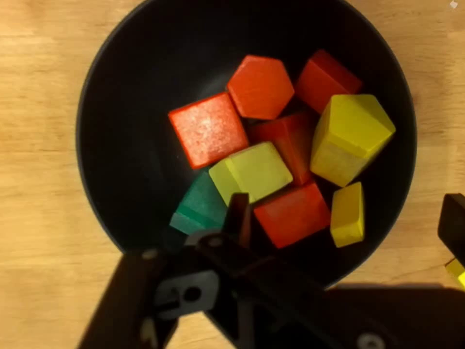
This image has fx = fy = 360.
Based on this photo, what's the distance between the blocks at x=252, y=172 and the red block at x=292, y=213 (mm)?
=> 36 millimetres
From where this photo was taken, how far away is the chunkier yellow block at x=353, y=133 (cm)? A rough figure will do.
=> 19 centimetres
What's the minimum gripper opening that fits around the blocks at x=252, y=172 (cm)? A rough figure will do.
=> 3 centimetres
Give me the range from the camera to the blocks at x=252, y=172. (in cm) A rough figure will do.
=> 20 centimetres
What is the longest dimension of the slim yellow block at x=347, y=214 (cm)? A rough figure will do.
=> 3 centimetres
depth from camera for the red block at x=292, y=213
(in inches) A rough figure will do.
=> 8 inches
